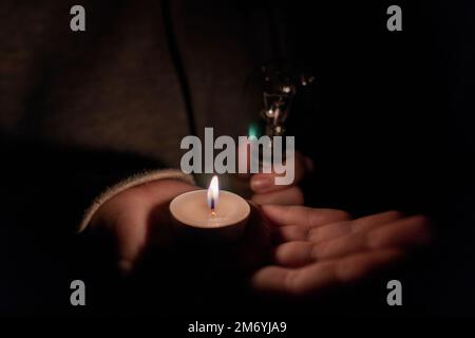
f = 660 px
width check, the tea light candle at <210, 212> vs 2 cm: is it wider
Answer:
Yes
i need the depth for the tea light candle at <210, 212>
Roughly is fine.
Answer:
32 cm
